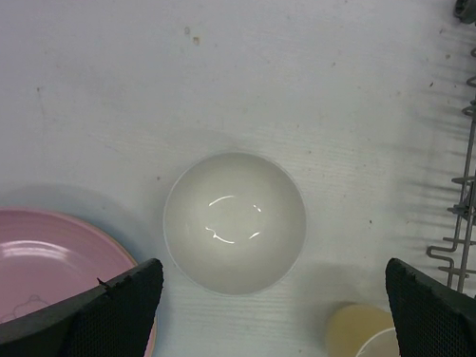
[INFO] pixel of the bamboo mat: no bamboo mat in this image
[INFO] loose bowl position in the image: (235,223)
